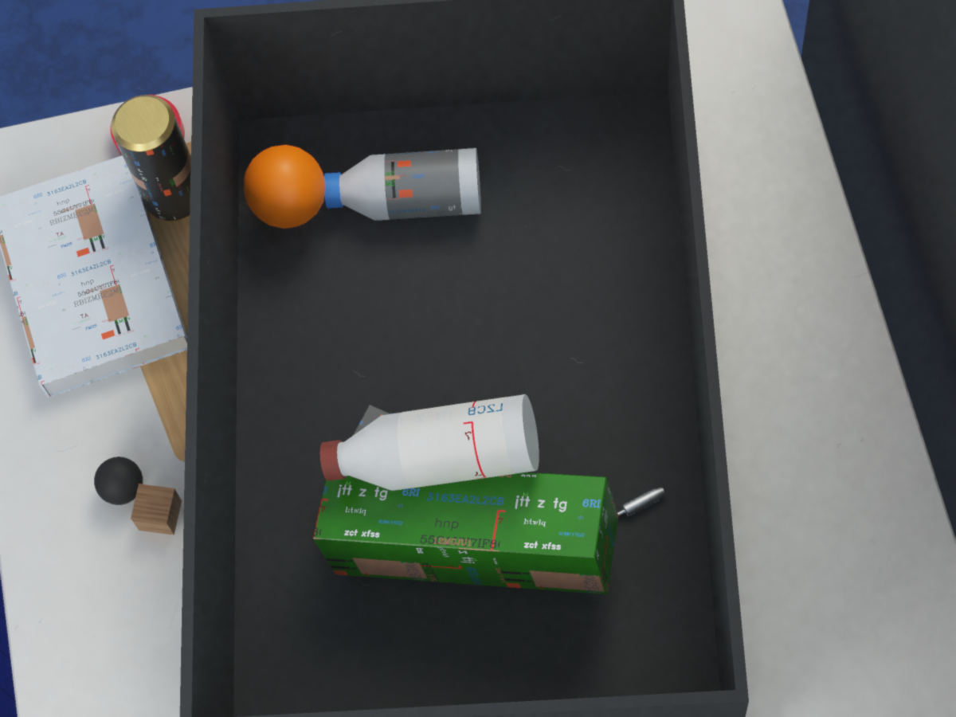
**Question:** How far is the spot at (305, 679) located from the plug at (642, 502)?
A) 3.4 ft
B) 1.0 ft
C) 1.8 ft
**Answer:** B) 1.0 ft

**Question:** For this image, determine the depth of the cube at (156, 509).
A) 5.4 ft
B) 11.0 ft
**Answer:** A) 5.4 ft

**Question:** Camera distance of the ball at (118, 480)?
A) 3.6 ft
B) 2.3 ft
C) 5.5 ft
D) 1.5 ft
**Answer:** C) 5.5 ft

